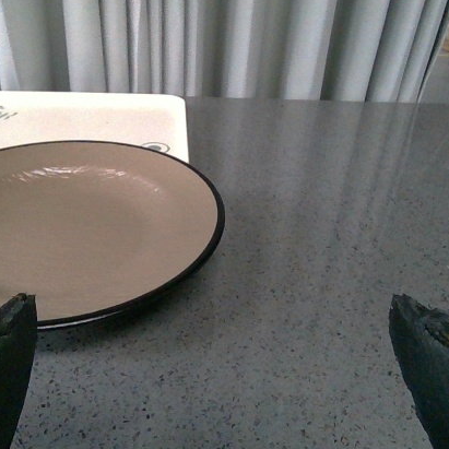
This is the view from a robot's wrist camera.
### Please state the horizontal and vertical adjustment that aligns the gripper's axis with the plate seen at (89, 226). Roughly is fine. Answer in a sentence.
Shift 7 centimeters left and 11 centimeters down.

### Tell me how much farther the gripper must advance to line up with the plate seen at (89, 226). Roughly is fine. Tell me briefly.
21 centimeters in the pointing direction.

